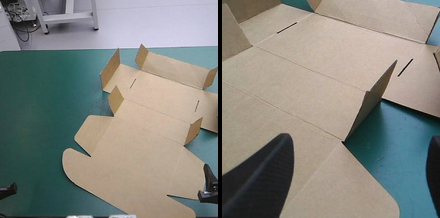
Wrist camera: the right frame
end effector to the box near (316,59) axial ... 34.1 cm.
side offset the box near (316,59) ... Left by 7.4 cm.
